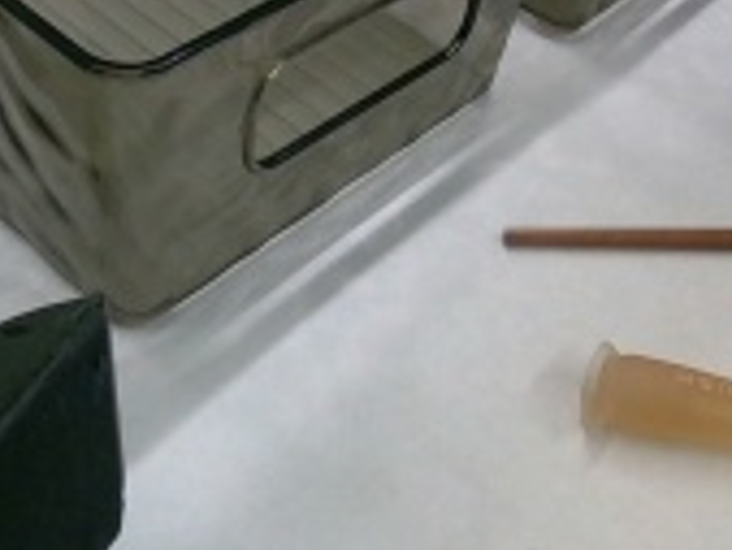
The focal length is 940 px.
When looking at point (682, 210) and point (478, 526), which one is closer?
point (478, 526)

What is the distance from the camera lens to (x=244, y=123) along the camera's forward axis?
0.199 metres

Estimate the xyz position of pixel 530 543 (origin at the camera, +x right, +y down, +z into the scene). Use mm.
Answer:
(36, 58, 203)

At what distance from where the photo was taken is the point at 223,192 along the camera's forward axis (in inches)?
8.30

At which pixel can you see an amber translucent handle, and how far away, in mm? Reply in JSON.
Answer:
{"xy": [699, 404], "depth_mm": 215}

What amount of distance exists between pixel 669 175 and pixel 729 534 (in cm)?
12.0

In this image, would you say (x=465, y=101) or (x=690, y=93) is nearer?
(x=465, y=101)

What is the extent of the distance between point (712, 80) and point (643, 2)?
4.6 centimetres

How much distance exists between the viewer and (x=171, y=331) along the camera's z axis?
223 mm

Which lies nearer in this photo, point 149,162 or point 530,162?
point 149,162

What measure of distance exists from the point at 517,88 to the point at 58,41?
0.173m

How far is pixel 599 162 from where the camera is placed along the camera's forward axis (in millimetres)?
288

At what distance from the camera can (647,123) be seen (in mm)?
305

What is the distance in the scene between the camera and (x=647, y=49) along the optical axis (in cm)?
33.2

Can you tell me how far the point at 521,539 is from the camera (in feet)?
0.667

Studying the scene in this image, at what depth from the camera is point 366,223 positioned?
25.6 centimetres

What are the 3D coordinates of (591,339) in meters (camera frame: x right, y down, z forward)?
(0.059, 0.017, 0.242)

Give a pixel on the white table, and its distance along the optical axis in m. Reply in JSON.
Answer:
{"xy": [344, 478], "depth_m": 0.206}

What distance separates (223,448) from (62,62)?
8.7cm
